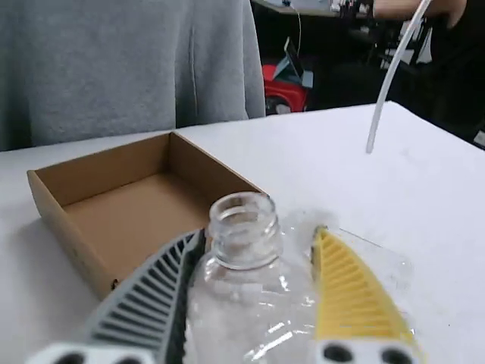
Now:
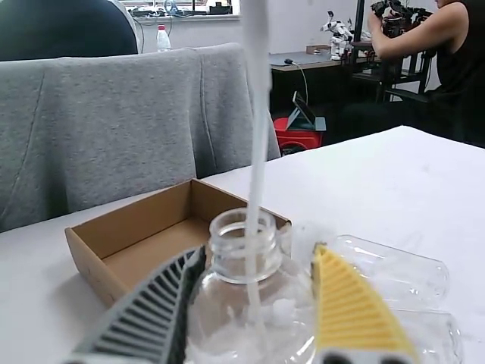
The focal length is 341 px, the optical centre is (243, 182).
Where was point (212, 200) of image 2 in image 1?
[192, 159]
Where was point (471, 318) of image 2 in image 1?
[427, 317]
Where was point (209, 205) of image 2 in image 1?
[188, 163]
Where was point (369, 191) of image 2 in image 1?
[349, 170]
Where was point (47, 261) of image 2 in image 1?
[4, 199]
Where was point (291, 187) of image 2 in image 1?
[273, 153]
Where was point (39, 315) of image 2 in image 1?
out of view
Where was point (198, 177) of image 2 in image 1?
[177, 126]
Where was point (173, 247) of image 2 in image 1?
[143, 203]
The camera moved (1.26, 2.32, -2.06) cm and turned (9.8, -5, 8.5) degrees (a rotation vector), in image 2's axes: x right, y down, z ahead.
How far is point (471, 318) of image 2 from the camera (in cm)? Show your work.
Match in image 1: (427, 317)
Lens distortion: small
With the camera's turn undone = (427, 317) rotated by (-9.8, 5, -8.5) degrees = (511, 364)
Parallax in y = 364 - 318 = 46 px
Pixels from centre = 364 - 182 = 182 px
Depth = (focal length * move down - pixels from centre * move ahead) / parallax = (341 * 2.32 - 182 * (-2.06)) / 46 = (791.12 - (-374.92)) / 46 = 1166.04 / 46 = 25.3 cm
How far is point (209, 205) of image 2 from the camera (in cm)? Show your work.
Match in image 1: (188, 163)
Lens distortion: small
With the camera's turn undone = (188, 163) rotated by (-9.8, 5, -8.5) degrees = (220, 227)
Parallax in y = 227 - 205 = 22 px
Pixels from centre = 227 - 182 = 45 px
Depth = (focal length * move down - pixels from centre * move ahead) / parallax = (341 * 2.32 - 45 * (-2.06)) / 22 = (791.12 - (-92.7)) / 22 = 883.82 / 22 = 40.2 cm
